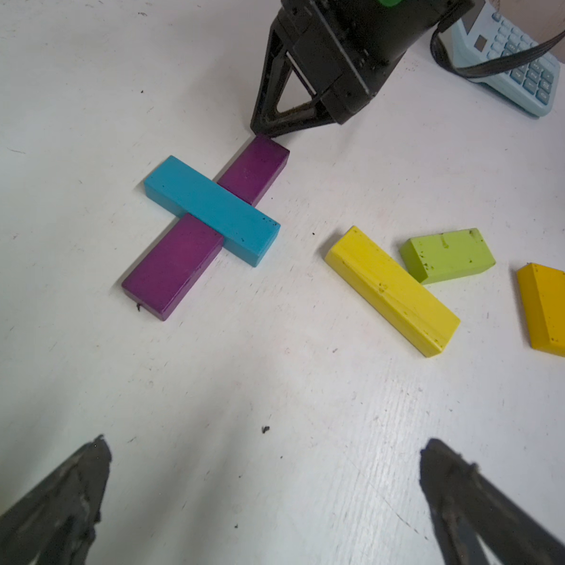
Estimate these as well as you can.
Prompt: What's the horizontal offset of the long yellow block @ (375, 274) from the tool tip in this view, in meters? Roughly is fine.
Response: My estimate is 0.07 meters right.

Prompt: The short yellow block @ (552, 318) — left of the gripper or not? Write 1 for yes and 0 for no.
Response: 0

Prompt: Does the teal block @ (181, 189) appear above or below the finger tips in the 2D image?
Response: The teal block @ (181, 189) appears above the finger tips in the 2D image.

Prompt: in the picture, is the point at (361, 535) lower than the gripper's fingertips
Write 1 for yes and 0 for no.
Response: 1.

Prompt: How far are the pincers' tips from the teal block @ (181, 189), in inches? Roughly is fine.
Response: Distance is 6 inches.

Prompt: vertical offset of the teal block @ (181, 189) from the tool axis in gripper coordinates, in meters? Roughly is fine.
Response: You'd move 0.04 meters up.

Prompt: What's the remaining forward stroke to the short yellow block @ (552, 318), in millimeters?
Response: Close to 119 millimeters.

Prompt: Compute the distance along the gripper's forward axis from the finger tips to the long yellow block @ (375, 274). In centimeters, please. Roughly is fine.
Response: Estimated 12 centimeters.

